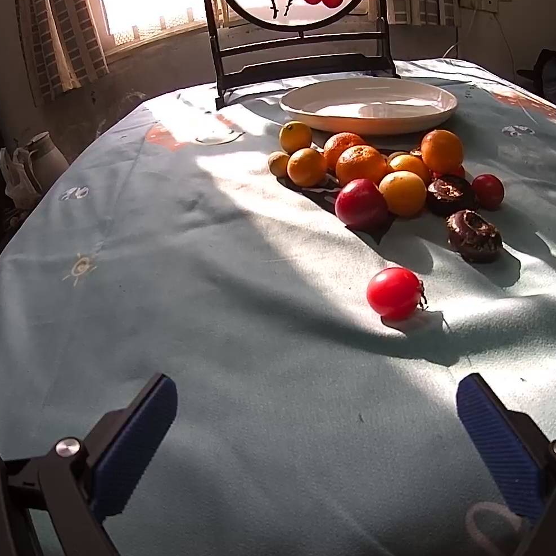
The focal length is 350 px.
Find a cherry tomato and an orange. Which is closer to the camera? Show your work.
Cherry tomato: pixel (394, 292), depth ≈ 18.9 cm
Orange: pixel (360, 162), depth ≈ 28.4 cm
Compare the depths: 18.9 < 28.4
Answer: cherry tomato
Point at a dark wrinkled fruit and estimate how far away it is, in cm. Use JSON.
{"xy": [476, 238], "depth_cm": 21.7}
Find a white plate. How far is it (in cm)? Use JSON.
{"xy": [370, 106], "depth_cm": 48.2}
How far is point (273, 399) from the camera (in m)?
0.167
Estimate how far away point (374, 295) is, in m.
0.194
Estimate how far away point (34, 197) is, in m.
0.787
